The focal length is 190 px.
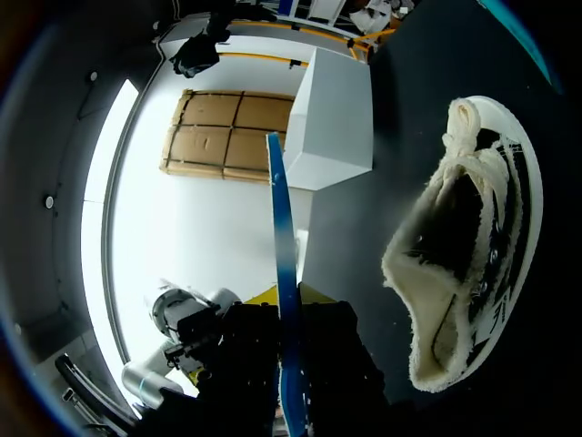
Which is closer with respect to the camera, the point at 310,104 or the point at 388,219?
the point at 388,219

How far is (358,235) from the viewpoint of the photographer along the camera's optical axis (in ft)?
1.19

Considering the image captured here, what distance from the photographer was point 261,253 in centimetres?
154.0

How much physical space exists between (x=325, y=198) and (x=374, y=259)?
1.071 ft

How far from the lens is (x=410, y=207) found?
0.23 m

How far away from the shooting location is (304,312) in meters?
0.08

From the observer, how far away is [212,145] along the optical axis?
1.38 m

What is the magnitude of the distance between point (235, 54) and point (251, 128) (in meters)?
0.65

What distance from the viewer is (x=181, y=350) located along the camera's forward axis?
15.6 cm

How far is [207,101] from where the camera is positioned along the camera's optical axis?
138.2cm

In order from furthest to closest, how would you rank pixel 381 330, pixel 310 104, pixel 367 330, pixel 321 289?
pixel 321 289 > pixel 310 104 > pixel 367 330 > pixel 381 330

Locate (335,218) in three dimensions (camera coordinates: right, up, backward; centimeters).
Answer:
(11.6, -0.9, -49.6)

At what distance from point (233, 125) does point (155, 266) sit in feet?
4.68

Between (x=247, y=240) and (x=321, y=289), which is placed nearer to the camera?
(x=321, y=289)

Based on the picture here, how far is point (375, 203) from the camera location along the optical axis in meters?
0.32

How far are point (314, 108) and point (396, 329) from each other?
0.39 meters

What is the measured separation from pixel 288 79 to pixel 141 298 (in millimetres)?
2638

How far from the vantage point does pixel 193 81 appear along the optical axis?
1.46 meters

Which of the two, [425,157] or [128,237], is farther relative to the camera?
[128,237]

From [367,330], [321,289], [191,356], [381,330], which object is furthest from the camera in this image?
[321,289]

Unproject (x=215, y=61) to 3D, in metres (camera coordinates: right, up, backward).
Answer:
(-0.526, 1.078, -0.946)

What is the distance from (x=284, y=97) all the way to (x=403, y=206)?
1602 mm

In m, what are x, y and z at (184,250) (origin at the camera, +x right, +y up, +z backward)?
(-0.917, -0.303, -1.447)
